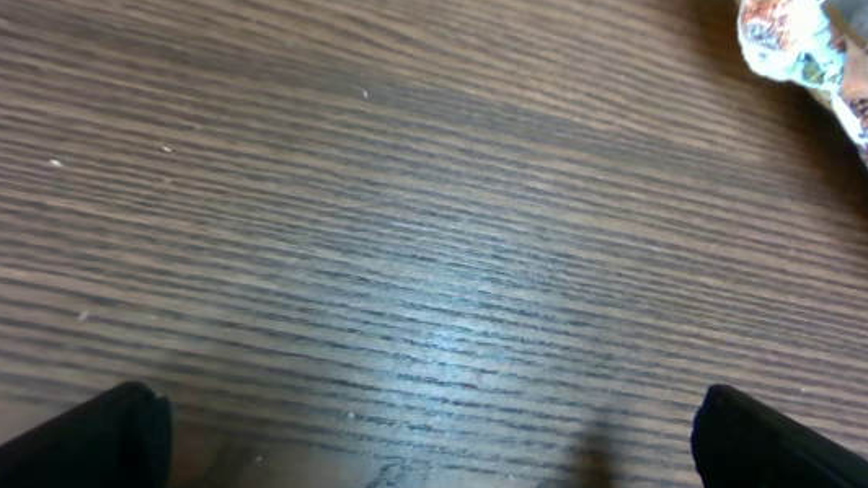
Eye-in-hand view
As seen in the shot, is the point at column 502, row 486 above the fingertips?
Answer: no
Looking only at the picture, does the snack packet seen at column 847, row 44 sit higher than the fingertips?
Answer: yes
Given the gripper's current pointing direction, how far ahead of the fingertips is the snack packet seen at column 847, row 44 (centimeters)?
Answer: 9.2 cm
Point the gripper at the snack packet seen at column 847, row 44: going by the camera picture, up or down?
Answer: up
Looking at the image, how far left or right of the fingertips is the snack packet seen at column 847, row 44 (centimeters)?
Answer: 12.8 cm to the right
